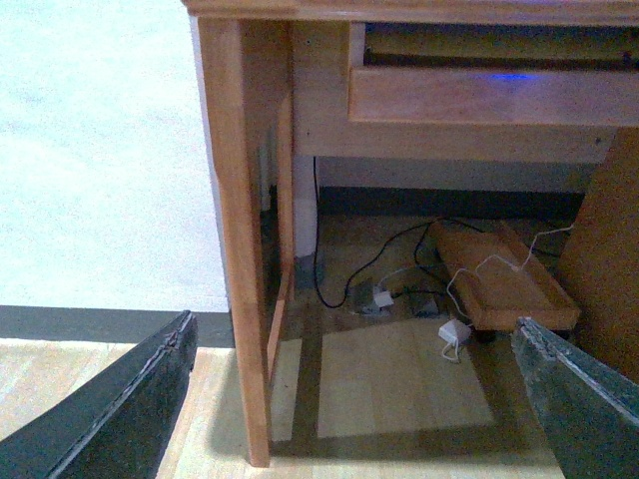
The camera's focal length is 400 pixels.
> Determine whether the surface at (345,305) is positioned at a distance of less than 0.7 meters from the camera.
No.
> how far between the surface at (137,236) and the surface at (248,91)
About 497 millimeters.
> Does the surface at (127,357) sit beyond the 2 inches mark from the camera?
Yes.
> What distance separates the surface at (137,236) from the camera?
About 780 millimeters.
